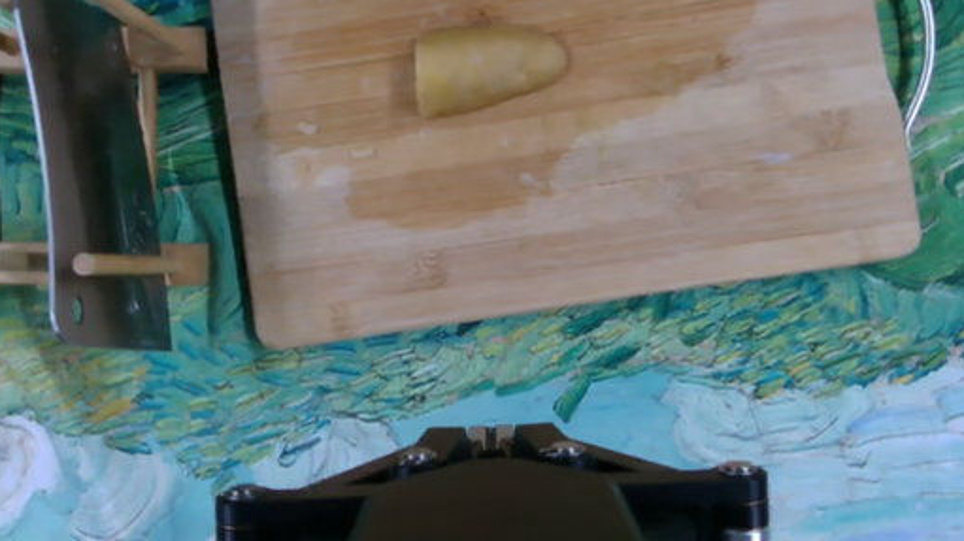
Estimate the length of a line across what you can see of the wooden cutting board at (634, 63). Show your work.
True size ≈ 32.9 cm
Endpoints: (228, 124), (875, 28)
Size in pixels = sqrt((875 - 228)^2 + (124 - 28)^2) = 654 px
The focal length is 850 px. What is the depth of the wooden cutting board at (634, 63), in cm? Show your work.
Depth = focal length * true size / size in pixels = 850 * 32.9 / 654 = 42.8 cm
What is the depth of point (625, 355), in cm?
43.8
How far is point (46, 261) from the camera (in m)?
0.39
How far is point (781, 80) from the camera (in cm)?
42.6
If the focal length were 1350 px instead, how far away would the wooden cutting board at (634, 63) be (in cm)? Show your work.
Depth = focal length * true size / size in pixels = 1350 * 32.9 / 654 = 67.9 cm
